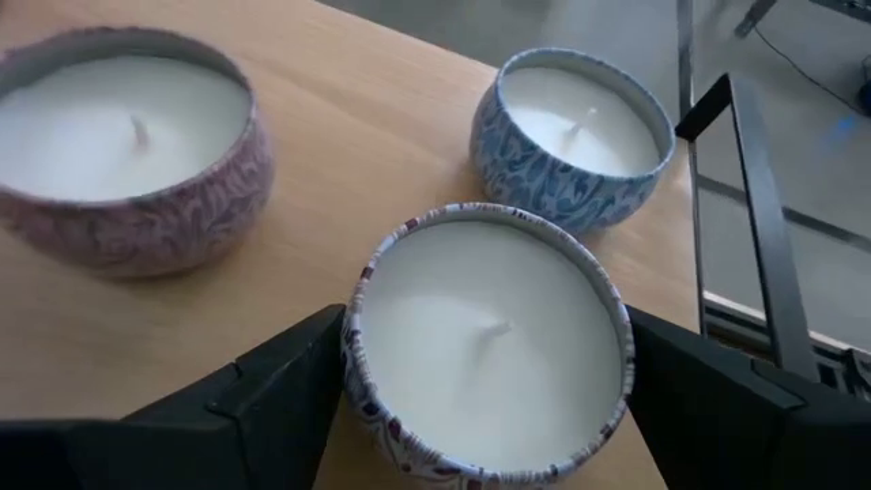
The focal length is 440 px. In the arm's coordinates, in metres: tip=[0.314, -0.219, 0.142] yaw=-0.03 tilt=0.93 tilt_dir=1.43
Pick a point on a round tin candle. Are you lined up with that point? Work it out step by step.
Round tin candle: pixel (486, 339)
Spot straight below the gripper: (487, 321)
Error right in the image ≈ -0.004 m
Error up in the image ≈ -0.010 m
Image right, in the arm's axes = (cos(yaw), sin(yaw)) = (cos(-0.03), sin(-0.03)) = (1.000, -0.030)
Image up, in the arm's axes = (-sin(yaw), cos(yaw)) = (0.030, 1.000)
Move = error right · image right + error up · image up = -0.004 · (1.000, -0.030) + (-0.010) · (0.030, 1.000) = (-0.004, -0.010) m
New position = tip + move = (0.314, -0.219) + (-0.004, -0.010) = (0.310, -0.229) m
Length of the move = √((-0.004)² + (-0.010)²) = 0.011 m
Lined up (within 0.02 m)? 0.011 < 0.02, so yes
